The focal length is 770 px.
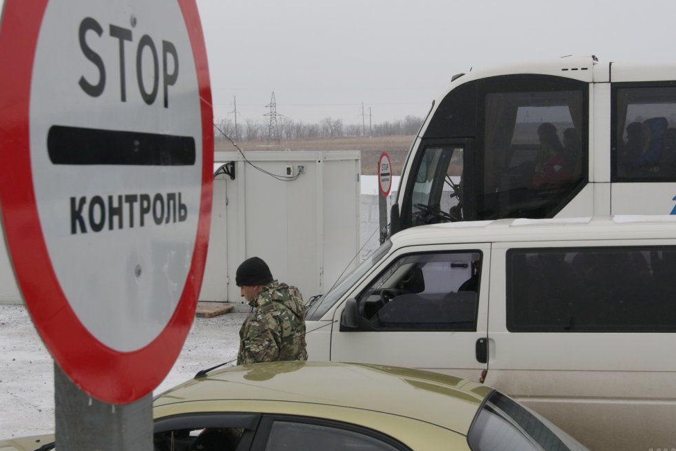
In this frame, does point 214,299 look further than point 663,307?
Yes

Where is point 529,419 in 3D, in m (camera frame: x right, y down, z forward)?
(0.93, 0.95, 3.80)

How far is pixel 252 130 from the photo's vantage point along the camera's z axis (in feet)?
198

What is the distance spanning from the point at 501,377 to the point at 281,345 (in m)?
1.58

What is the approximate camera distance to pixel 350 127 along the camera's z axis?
70079 millimetres

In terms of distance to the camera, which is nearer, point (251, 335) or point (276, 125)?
point (251, 335)

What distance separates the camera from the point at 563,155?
935cm

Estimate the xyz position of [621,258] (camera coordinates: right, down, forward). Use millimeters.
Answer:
(1980, 229, 5438)

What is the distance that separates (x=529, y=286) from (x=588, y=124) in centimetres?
442

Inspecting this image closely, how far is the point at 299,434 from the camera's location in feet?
10.5

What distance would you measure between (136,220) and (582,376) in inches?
185

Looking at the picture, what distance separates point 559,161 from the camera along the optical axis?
9347mm

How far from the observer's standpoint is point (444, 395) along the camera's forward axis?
3602 mm

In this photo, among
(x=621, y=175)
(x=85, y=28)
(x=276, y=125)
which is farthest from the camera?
(x=276, y=125)

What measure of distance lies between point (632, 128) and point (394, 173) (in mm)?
34988

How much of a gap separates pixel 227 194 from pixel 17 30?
40.0 ft

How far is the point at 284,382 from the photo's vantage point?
3644 mm

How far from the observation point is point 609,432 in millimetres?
5346

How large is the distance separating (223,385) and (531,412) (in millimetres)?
1560

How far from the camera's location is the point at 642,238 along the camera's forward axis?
5435 mm

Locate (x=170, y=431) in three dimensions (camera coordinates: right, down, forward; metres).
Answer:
(-0.74, 0.91, 3.39)

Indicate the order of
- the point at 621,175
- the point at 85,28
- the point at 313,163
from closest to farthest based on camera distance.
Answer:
the point at 85,28
the point at 621,175
the point at 313,163

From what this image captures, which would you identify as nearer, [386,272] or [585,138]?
[386,272]
